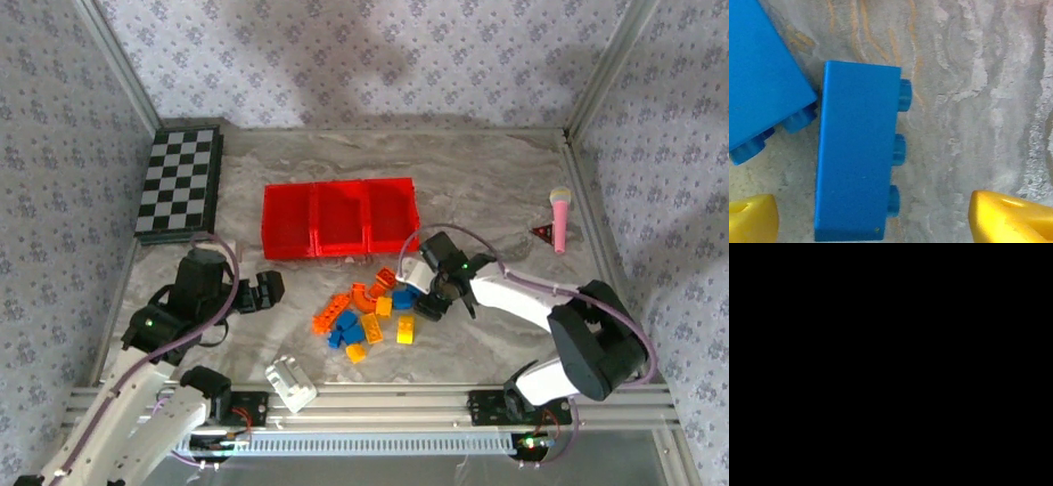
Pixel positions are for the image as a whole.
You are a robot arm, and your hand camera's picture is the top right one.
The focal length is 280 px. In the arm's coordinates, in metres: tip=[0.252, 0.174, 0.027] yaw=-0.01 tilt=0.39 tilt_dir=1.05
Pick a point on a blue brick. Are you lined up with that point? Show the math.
Blue brick: pixel (856, 151)
Going straight down, the gripper lands at: (873, 206)
Gap right in the picture ≈ -0.008 m
Gap up in the picture ≈ 0.025 m
Picture right, in the arm's axes = (cos(yaw), sin(yaw)) = (cos(-0.01), sin(-0.01)) = (1.000, -0.010)
Picture up, in the arm's axes = (-sin(yaw), cos(yaw)) = (0.010, 1.000)
Move = gap right × picture right + gap up × picture up = -0.008 × (1.000, -0.010) + 0.025 × (0.010, 1.000) = (-0.008, 0.025) m
Goal = tip + move = (0.252, 0.174) + (-0.008, 0.025) = (0.244, 0.199) m
Length of the move = √((-0.008)² + 0.025²) = 0.026 m
Lined up (within 0.02 m)? 0.026 ≥ 0.02, so no
